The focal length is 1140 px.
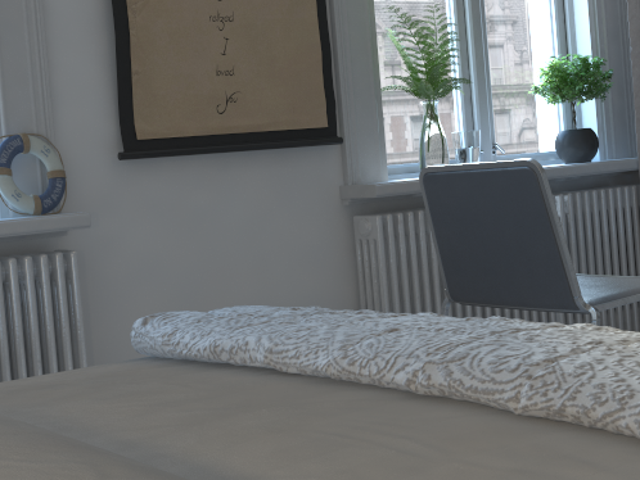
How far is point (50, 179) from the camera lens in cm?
304

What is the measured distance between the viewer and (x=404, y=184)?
3.61 m

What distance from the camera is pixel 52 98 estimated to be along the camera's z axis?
3.11m

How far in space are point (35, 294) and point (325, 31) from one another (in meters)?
1.30

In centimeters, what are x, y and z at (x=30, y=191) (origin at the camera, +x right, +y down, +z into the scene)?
(-79, -13, 305)

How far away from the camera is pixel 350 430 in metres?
1.11

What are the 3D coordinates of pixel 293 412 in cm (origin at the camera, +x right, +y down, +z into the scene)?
(-3, 18, 121)

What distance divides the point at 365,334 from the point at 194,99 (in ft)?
6.74

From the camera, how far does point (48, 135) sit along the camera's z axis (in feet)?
10.1

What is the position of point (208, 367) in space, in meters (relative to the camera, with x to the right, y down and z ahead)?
(-0.16, 0.18, 1.59)

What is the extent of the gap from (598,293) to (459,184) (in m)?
0.43

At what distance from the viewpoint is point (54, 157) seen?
3062 millimetres

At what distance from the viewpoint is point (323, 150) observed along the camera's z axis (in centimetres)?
365

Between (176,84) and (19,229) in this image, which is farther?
(176,84)

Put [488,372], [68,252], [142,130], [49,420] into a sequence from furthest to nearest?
[142,130], [68,252], [49,420], [488,372]

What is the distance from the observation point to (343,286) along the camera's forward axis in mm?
3703

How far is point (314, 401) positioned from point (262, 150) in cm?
231

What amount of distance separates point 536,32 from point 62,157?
2.07 m

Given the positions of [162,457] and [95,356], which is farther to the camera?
[95,356]

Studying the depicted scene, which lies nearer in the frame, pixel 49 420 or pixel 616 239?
pixel 49 420

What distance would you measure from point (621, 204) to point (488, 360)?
322cm

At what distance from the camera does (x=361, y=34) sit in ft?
12.2

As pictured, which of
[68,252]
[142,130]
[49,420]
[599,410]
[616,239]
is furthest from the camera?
[616,239]
